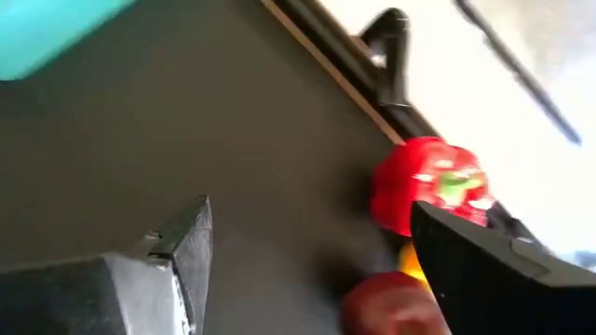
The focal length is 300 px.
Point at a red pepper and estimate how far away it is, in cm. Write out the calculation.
Pixel: (430, 182)
Edges: (371, 193), (485, 176)
Span in the image = sqrt((485 - 371)**2 + (193 - 176)**2) = 115 px
Real span ~ 7.9 cm
Distance = focal length * real span / span in the image = 300 * 7.9 / 115 = 20.6 cm
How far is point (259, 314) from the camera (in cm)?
23.1
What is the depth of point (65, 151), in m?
0.203
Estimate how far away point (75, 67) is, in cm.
20.7
